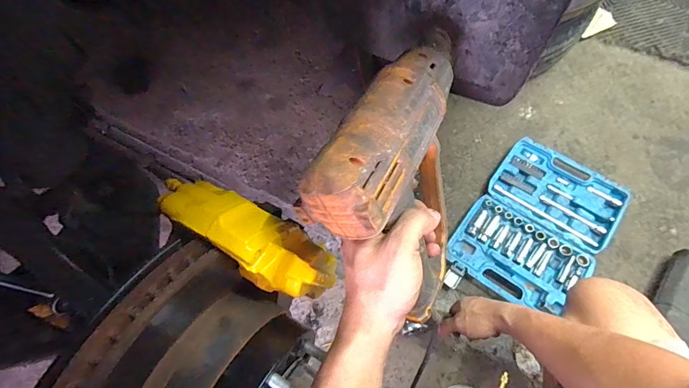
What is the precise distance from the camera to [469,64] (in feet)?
1.565

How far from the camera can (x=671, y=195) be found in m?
0.861

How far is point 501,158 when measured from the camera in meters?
0.950

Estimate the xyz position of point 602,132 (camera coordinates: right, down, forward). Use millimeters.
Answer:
(666, -158, 950)

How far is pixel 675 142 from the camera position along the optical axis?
925 mm

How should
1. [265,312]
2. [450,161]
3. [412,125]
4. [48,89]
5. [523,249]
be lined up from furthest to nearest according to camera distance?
[450,161] → [523,249] → [48,89] → [265,312] → [412,125]

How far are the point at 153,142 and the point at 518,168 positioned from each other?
98.9 cm

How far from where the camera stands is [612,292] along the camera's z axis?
0.541 metres

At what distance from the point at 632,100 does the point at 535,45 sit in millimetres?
815

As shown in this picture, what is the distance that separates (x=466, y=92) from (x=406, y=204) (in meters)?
0.295

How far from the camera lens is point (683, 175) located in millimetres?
883

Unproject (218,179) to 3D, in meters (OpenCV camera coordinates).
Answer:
(-0.335, -0.039, 0.976)

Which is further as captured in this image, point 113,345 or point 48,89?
point 48,89

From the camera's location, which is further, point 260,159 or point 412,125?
point 260,159

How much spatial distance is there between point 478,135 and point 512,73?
543 mm

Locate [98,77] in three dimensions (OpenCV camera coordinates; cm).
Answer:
(-73.3, -34.8, 109.5)

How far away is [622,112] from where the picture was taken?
3.178 ft

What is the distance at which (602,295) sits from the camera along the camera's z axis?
1.791ft

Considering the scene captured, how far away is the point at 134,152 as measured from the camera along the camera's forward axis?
1.022 metres

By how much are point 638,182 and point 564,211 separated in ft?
0.686

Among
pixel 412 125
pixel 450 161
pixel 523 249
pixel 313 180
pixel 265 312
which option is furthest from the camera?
pixel 450 161

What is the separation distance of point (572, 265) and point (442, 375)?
1.190ft

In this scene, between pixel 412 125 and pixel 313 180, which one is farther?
pixel 412 125
